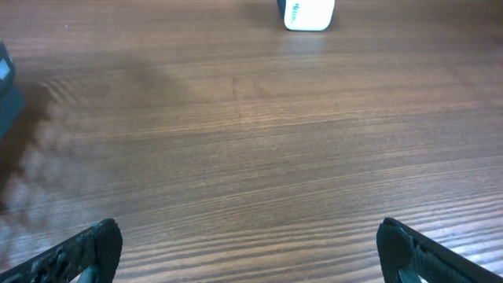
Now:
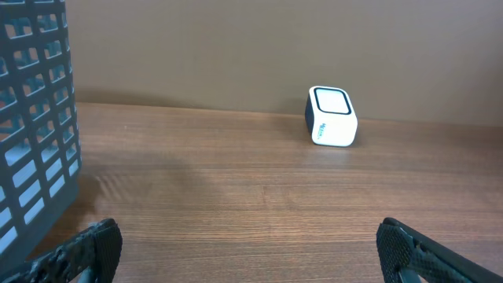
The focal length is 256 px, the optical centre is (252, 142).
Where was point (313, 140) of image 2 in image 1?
[286, 25]
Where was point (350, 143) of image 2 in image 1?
[325, 27]
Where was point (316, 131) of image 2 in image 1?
[288, 14]
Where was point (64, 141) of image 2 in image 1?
out of view
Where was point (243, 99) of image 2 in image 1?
out of view
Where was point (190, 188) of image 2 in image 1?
[152, 85]
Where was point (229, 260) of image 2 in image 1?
[200, 149]
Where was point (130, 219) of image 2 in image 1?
[91, 122]
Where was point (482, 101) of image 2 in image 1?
out of view
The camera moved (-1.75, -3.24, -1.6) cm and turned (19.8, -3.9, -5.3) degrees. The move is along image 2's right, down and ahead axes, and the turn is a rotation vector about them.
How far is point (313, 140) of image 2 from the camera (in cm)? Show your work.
In image 1: (286, 25)
Lens distortion: small
Corrected for the turn = (286, 25) rotated by (-19.8, 3.9, 5.3) degrees = (306, 124)
Disparity in y = 124 - 140 = -16 px
Pixels from centre = 124 - 142 = -18 px
Depth = (focal length * move down - pixels from centre * move ahead) / disparity = (256 * (-3.24) - (-18) * (-1.6)) / (-16) = (-829.44 - 28.8) / (-16) = -858.24 / (-16) = 53.6 cm
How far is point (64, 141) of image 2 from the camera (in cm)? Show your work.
In image 1: out of view, so can't triangulate
Depth: about 28.6 cm
